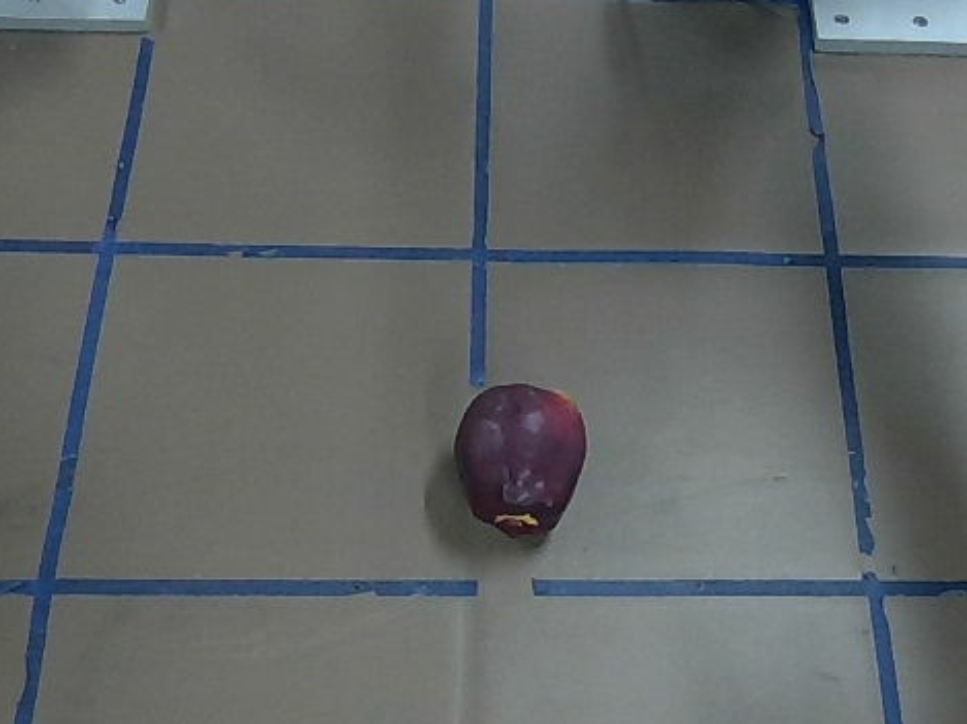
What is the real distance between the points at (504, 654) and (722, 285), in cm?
29.5
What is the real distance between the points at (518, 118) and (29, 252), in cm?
34.5
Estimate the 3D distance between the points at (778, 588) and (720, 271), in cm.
23.3
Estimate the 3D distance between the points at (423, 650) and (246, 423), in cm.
19.0
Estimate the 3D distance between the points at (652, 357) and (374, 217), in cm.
21.7
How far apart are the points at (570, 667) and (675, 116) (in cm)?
41.6
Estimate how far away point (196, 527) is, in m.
0.863
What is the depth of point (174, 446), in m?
0.896
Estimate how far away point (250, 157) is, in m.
1.001
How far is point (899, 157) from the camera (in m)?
1.035
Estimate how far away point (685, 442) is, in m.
0.906
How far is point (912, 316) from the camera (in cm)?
95.9
